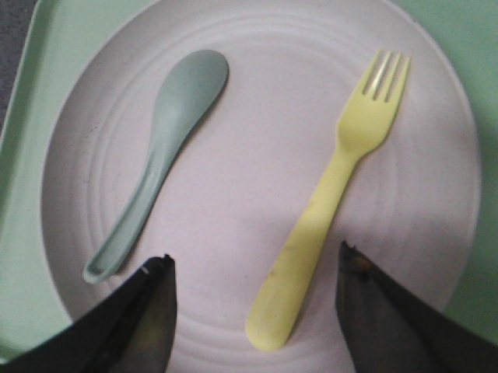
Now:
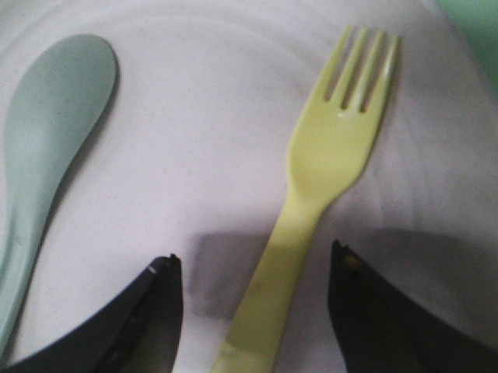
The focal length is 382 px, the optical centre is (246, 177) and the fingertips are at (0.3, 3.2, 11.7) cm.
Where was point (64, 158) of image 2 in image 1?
[190, 122]
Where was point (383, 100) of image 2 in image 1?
[399, 95]
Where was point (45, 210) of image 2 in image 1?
[173, 153]
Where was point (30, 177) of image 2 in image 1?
[168, 131]
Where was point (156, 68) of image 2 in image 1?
[253, 72]
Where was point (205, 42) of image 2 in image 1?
[286, 58]
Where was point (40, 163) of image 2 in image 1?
[175, 122]
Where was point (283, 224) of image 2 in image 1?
[331, 166]
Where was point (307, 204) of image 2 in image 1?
[348, 155]
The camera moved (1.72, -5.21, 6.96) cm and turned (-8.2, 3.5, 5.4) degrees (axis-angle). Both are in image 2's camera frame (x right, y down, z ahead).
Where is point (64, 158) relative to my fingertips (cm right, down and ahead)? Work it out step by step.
Same point in image 1: (190, 122)
Lens distortion: small
Without the rotation = (190, 122) rotated by (8.2, -3.5, -5.4) degrees = (156, 71)
Parallax in x = 156 - 64 = 92 px
Pixels from centre = 156 - 246 = -90 px
Depth = (focal length * move right - pixels from centre * move ahead) / parallax = (382 * 1.72 - (-90) * 6.96) / 92 = (657.04 - (-626.4)) / 92 = 1283.44 / 92 = 14.0 cm
Right of the camera = (x - centre x) * depth / focal length = (64 - 246) * 14.0 / 382 = -6.7 cm
Down from the camera = (y - centre y) * depth / focal length = (158 - 177) * 14.0 / 382 = -0.7 cm
Offset = (right, down, depth) - fingertips = (-6.7, -0.7, 14.0) - (0.3, 3.2, 11.7) = (-7.0, -3.9, 2.3) cm
If I closed now, would that point be between the fingertips? no
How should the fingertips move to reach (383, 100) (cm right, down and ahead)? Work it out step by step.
Same point in image 1: (399, 95)
Lens distortion: small
Without the rotation = (399, 95) rotated by (8.2, -3.5, -5.4) degrees = (368, 25)
Parallax in y = 25 - 100 = -75 px
Pixels from centre = 25 - 177 = -152 px
Depth = (focal length * move down - pixels from centre * move ahead) / parallax = (382 * (-5.21) - (-152) * 6.96) / (-75) = (-1990.22 - (-1057.92)) / (-75) = -932.3 / (-75) = 12.4 cm
Right of the camera = (x - centre x) * depth / focal length = (383 - 246) * 12.4 / 382 = 4.4 cm
Down from the camera = (y - centre y) * depth / focal length = (100 - 177) * 12.4 / 382 = -2.5 cm
Offset = (right, down, depth) - fingertips = (4.4, -2.5, 12.4) - (0.3, 3.2, 11.7) = (4.1, -5.7, 0.7) cm
If I closed now, would that point be between the fingertips? no
